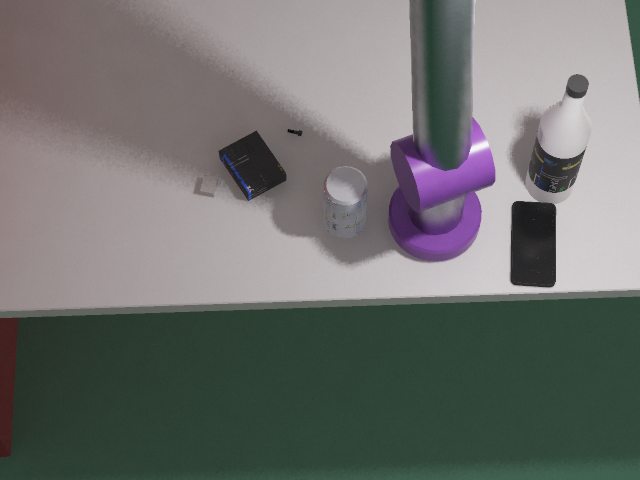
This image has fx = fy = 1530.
i need the depth for the can at (345, 202)
Answer: 7.4 ft
What's the distance between the can at (345, 202) and the box at (252, 165)?
Answer: 0.7 ft
At what distance from the camera does the bottle at (560, 145) appear?
Answer: 7.3 ft
From this vantage point, how far off is the block at (209, 186)?
Answer: 7.9 ft
What distance separates the surface at (461, 222) from the camera?
Answer: 7.7 ft
